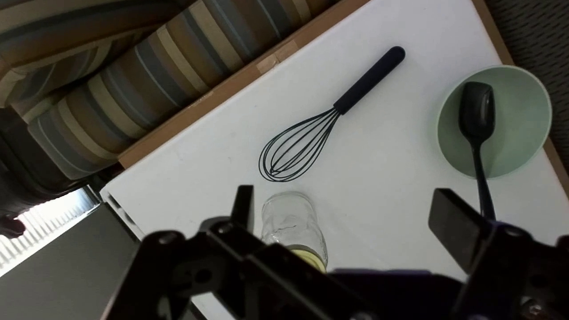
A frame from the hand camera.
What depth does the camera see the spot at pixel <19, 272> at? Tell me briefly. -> Roughly 0.757 m.
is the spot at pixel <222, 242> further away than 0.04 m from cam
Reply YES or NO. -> YES.
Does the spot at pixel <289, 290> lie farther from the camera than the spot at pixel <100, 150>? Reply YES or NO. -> NO.
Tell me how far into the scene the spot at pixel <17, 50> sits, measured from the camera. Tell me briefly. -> It's 0.419 m away.
